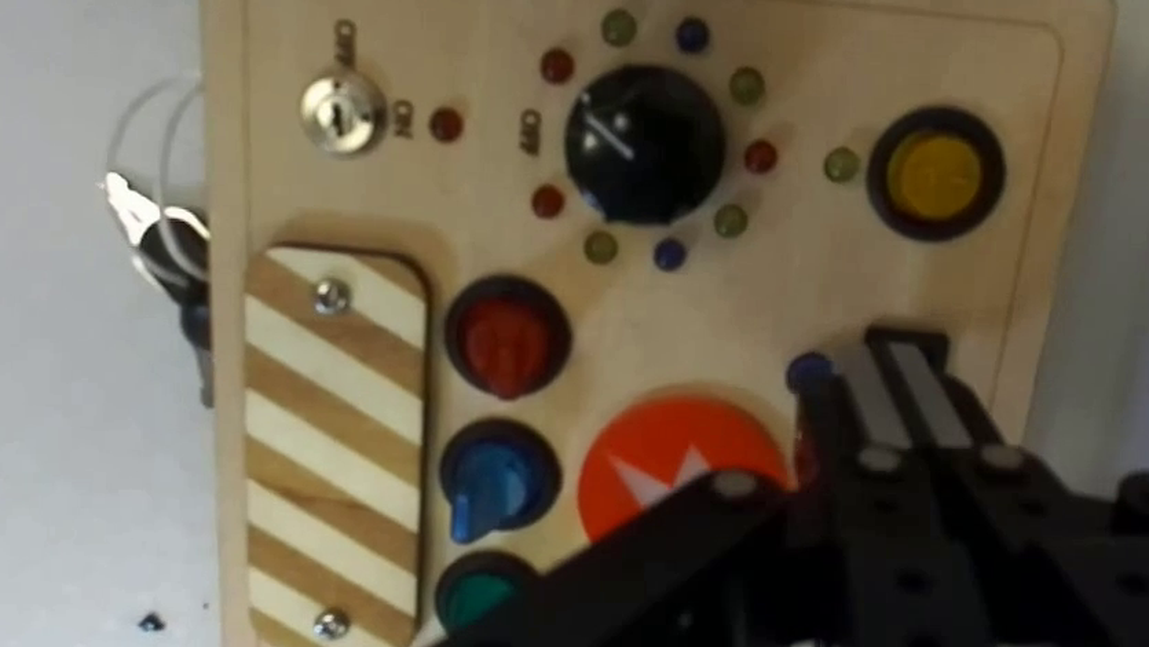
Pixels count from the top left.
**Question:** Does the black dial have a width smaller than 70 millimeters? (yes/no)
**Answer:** Yes.

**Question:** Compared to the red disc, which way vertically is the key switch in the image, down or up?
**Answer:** up

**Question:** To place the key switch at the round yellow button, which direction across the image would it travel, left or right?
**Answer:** right

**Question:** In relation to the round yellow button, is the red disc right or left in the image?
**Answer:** left

